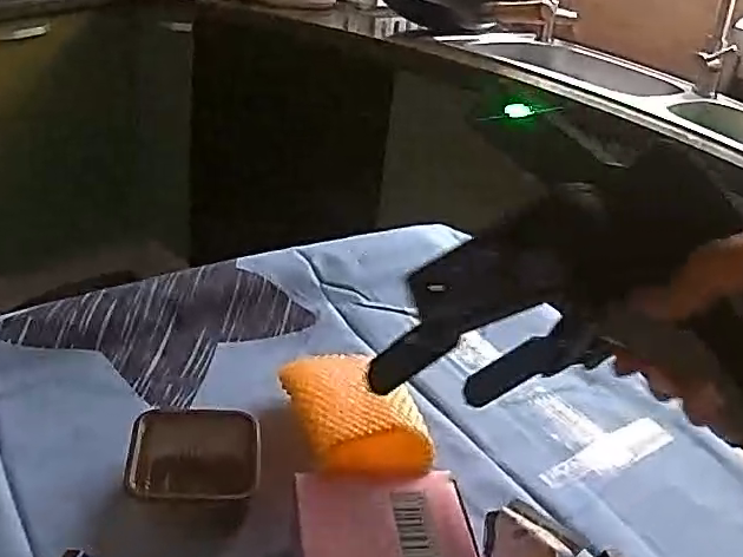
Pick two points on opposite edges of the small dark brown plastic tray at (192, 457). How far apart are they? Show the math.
Actual size ≈ 5.3 cm
Edges: (191, 503), (195, 410)
Apparent size = √((195 - 191)² + (503 - 410)²) = 93 px
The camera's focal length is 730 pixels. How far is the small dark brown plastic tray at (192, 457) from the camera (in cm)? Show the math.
Distance from the camera = focal length × actual size / apparent size = 730 × 5.3 / 93 = 41.6 cm
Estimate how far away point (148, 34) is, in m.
1.621
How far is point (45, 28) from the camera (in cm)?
150.5
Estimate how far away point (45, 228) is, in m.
1.783
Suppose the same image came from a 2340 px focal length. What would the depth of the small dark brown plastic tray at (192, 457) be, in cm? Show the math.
Distance from the camera = focal length × actual size / apparent size = 2340 × 5.3 / 93 = 133.4 cm
